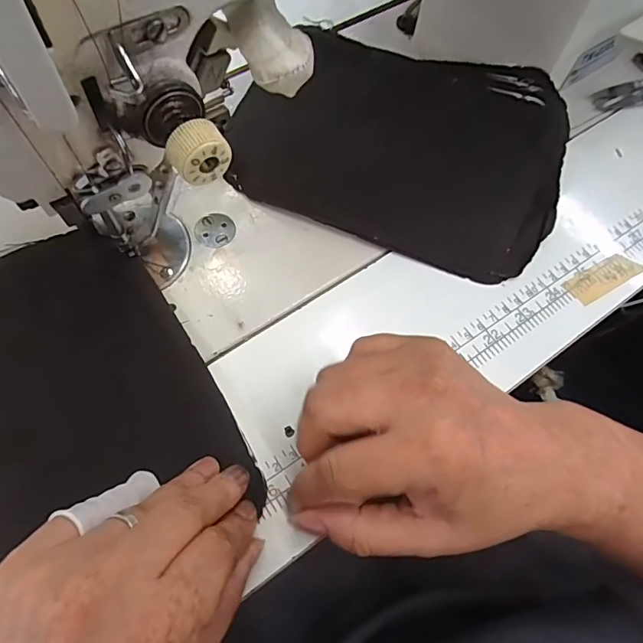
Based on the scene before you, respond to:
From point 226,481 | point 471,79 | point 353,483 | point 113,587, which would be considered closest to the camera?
point 113,587

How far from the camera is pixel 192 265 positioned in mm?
284

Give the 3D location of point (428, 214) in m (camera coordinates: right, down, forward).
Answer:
(0.069, -0.069, 0.309)

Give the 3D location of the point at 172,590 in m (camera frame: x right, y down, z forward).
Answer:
(-0.048, 0.086, 0.153)

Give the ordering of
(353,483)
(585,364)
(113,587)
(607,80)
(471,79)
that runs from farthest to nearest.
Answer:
(585,364)
(607,80)
(471,79)
(353,483)
(113,587)

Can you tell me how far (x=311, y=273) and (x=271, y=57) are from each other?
13.7 cm

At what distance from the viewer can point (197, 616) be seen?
15.3 centimetres

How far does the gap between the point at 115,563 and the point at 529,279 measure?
25.6 cm

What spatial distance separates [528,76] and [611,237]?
11.5 centimetres

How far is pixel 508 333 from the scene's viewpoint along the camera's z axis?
0.900 ft

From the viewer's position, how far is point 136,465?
0.753ft

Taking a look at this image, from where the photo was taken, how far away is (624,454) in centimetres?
22.1

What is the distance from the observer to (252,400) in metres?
0.251

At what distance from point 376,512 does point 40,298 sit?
0.686 feet

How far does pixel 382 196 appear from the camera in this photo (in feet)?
1.031

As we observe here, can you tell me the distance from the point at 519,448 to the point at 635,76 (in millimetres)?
329

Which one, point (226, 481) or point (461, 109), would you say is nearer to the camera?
point (226, 481)

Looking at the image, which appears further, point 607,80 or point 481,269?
point 607,80

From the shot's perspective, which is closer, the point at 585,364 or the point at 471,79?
the point at 471,79

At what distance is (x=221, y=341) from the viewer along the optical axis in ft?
0.869

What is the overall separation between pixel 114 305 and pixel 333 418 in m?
0.148

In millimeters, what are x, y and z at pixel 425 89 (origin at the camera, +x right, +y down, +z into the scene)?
(71, -158, 325)

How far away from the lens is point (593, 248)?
30.1 centimetres
